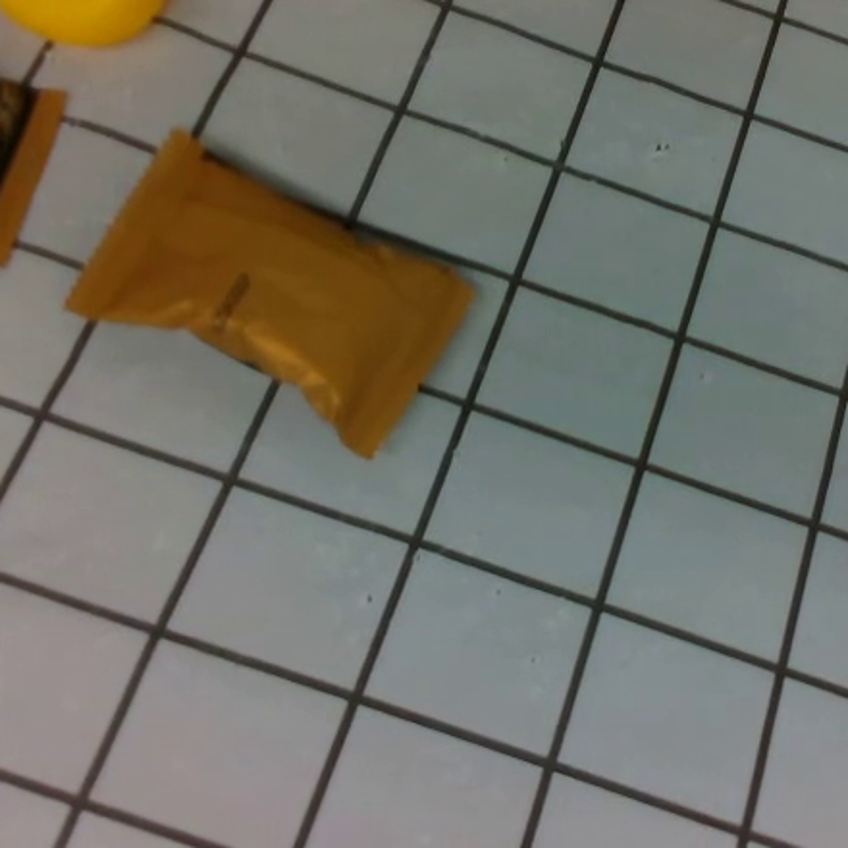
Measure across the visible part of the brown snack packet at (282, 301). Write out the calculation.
Physical span ≈ 8.8 cm
Edges: (117, 216), (424, 374)
Span in pixels = √((424 - 117)² + (374 - 216)²) = 345 px
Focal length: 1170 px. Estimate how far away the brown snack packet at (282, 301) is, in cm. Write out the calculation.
Depth = focal length · physical span / span in pixels = 1170 · 8.8 / 345 = 29.8 cm
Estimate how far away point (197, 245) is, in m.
0.293
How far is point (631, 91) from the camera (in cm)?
35.4
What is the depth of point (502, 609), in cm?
28.9
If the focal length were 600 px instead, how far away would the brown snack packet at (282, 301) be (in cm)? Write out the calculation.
Depth = focal length · physical span / span in pixels = 600 · 8.8 / 345 = 15.3 cm
